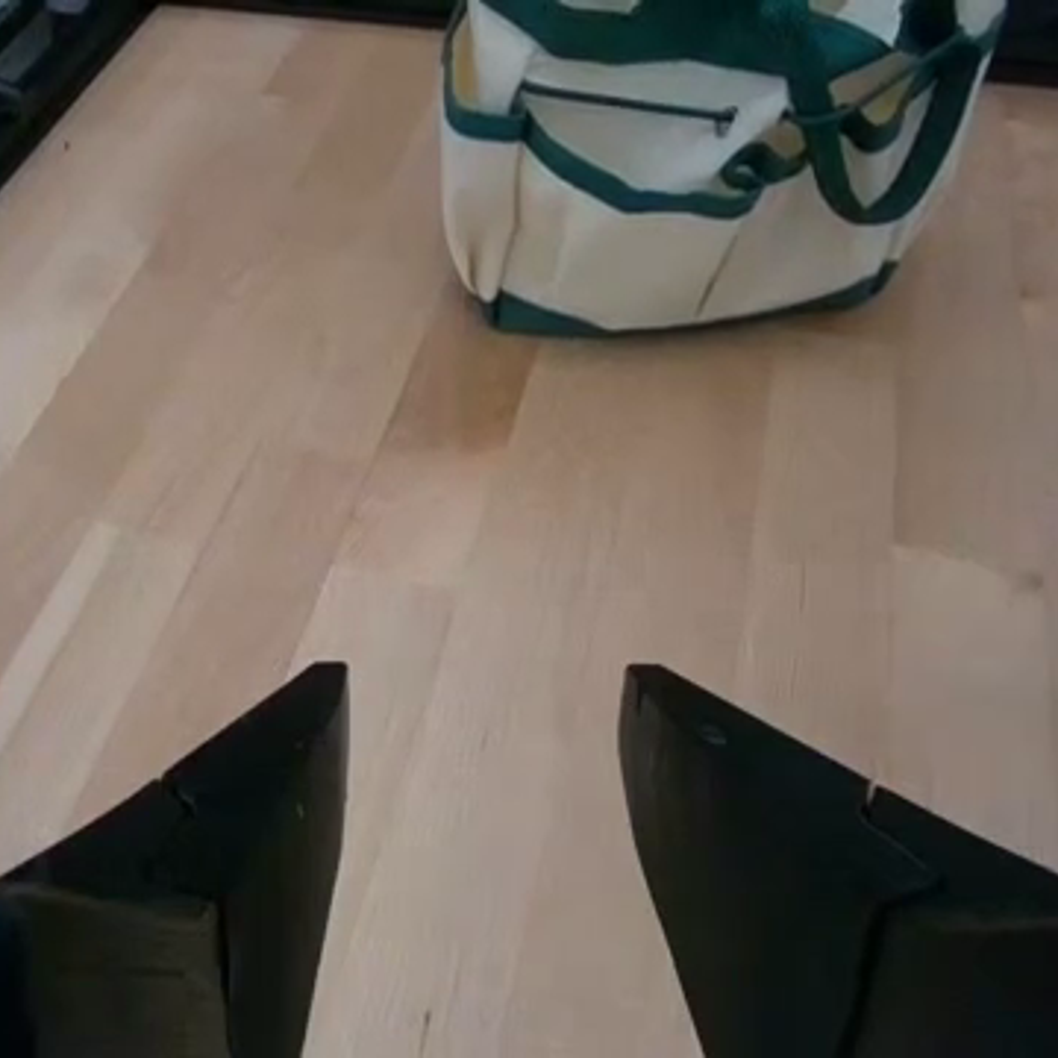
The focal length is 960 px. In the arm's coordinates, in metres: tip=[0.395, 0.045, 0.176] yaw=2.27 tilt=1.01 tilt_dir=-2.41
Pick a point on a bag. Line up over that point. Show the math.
Bag: at (680, 148)
Spot straight below the gripper: (463, 1028)
Offset right in the image ~ 0.080 m
Offset up in the image ~ 0.241 m
Image right, in the arm's axes = (cos(yaw), sin(yaw)) = (cos(2.27), sin(2.27)) = (-0.644, 0.765)
Image up, in the arm's axes = (-sin(yaw), cos(yaw)) = (-0.765, -0.644)
Move = offset right * image right + offset up * image up = 0.080 * (-0.644, 0.765) + 0.241 * (-0.765, -0.644) = (-0.236, -0.094) m
Goal = tip + move = (0.395, 0.045) + (-0.236, -0.094) = (0.159, -0.049) m
Length of the move = sqrt((-0.236)**2 + (-0.094)**2) = 0.254 m
Lined up before moving (within 0.02 m)? 0.254 >= 0.02, so no
